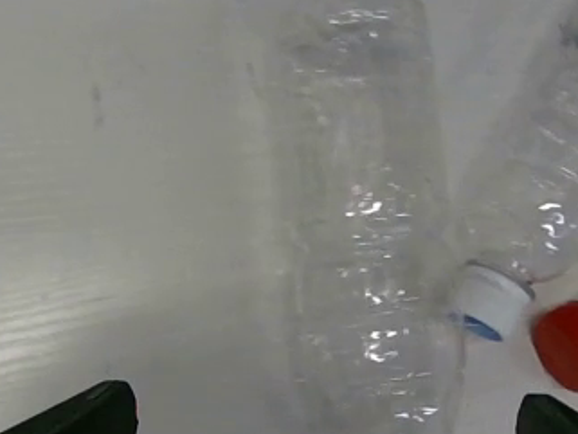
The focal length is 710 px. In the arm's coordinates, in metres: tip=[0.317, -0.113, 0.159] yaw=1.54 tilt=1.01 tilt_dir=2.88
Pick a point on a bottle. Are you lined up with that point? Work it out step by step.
Bottle: at (553, 189)
Where the gripper would land, going straight down: (212, 394)
Offset right in the picture ≈ 0.136 m
Offset up in the picture ≈ 0.088 m
Picture right, in the arm's axes = (cos(yaw), sin(yaw)) = (cos(1.54), sin(1.54)) = (0.031, 1.000)
Picture up, in the arm's axes = (-sin(yaw), cos(yaw)) = (-1.000, 0.031)
Move = offset right × picture right + offset up × picture up = 0.136 × (0.031, 1.000) + 0.088 × (-1.000, 0.031) = (-0.084, 0.139) m
Goal = tip + move = (0.317, -0.113) + (-0.084, 0.139) = (0.233, 0.026) m
Length of the move = √((-0.084)² + 0.139²) = 0.162 m
Lined up (within 0.02 m)? 0.162 ≥ 0.02, so no
